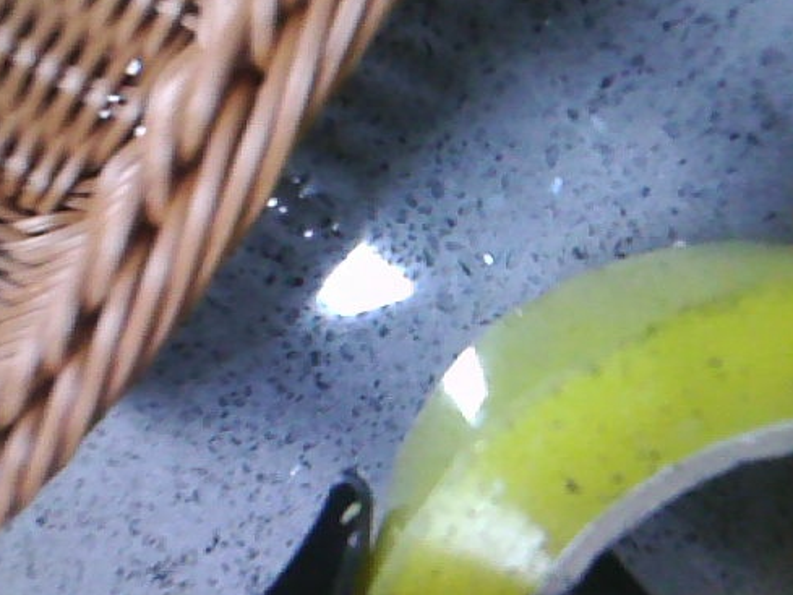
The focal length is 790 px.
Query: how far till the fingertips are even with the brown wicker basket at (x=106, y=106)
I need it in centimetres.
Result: Close to 5.5 cm.
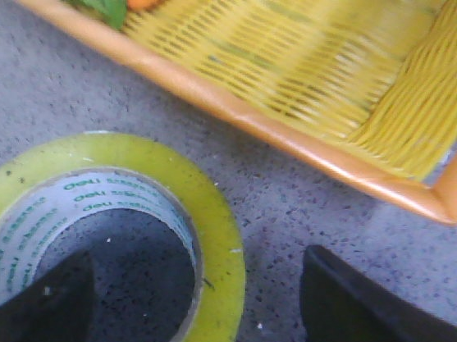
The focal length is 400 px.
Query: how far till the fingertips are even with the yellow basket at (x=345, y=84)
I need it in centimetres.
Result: Close to 12.5 cm.
